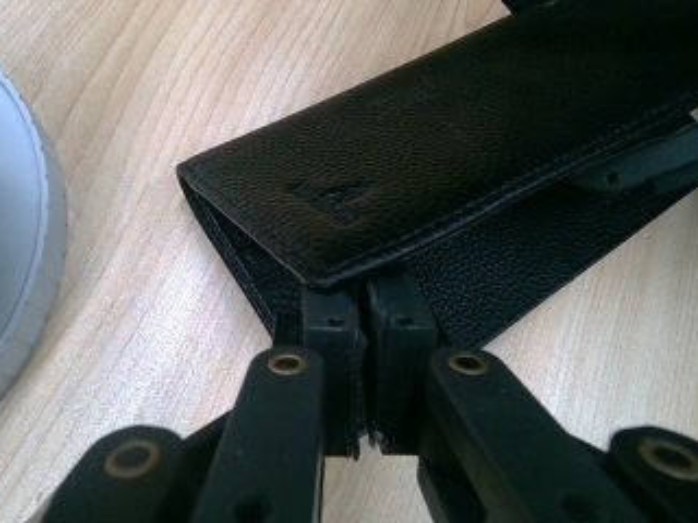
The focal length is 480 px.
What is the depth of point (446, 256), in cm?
16.4
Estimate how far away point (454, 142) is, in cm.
10.8
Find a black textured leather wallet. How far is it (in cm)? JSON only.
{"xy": [478, 168], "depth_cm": 9.7}
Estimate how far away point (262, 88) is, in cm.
18.0
